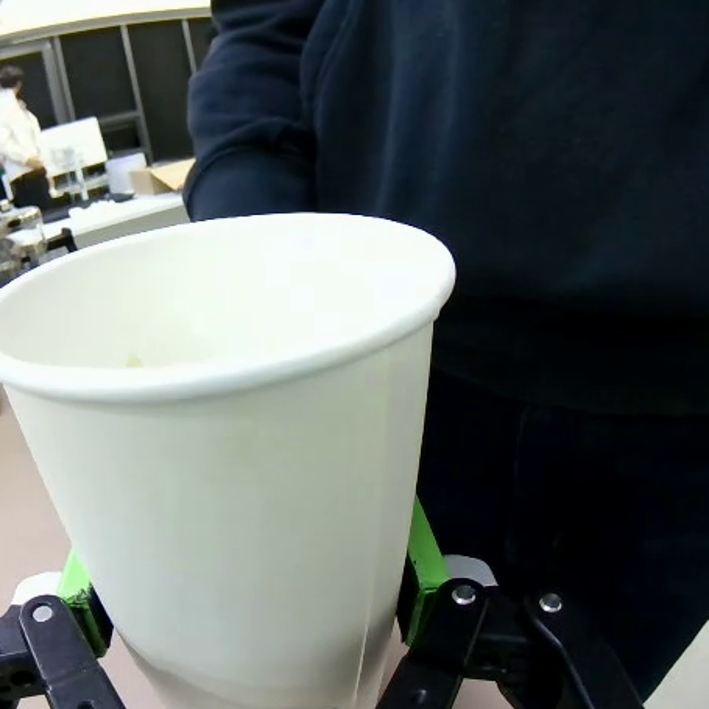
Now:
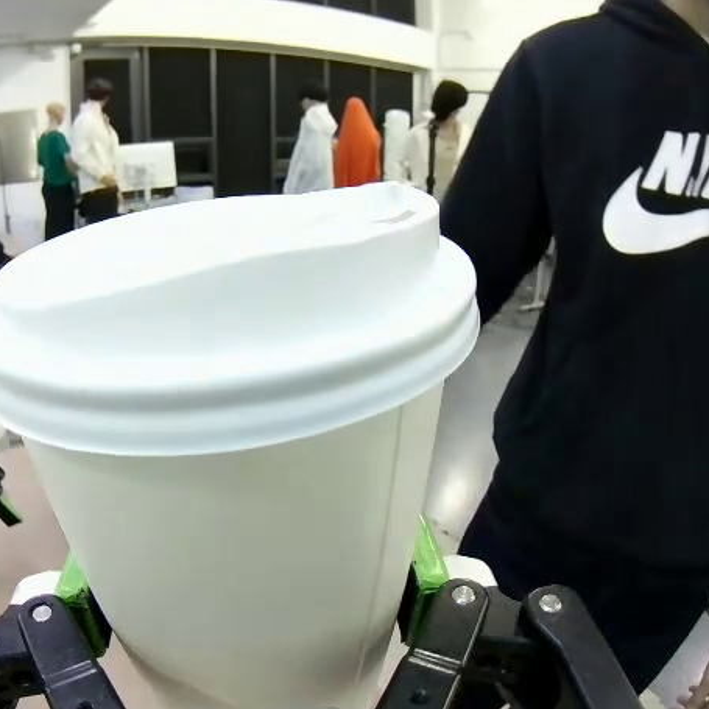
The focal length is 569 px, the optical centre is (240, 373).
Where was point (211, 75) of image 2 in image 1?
[126, 51]
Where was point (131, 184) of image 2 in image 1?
[61, 167]
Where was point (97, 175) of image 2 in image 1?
[21, 159]
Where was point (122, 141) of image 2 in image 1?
[44, 126]
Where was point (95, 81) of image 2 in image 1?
[5, 70]
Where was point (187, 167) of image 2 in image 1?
[119, 144]
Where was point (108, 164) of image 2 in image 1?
[31, 147]
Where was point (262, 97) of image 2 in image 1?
[181, 63]
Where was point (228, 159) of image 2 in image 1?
[157, 129]
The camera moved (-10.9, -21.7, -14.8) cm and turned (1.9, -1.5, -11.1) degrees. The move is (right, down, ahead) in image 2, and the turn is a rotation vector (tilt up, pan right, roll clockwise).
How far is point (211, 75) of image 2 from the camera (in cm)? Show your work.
In image 1: (126, 51)
Lens distortion: too large to triangulate
Estimated depth ≈ 628.7 cm
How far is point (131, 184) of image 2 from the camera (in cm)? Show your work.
In image 1: (61, 167)
Lens distortion: too large to triangulate
Estimated depth ≈ 486.5 cm
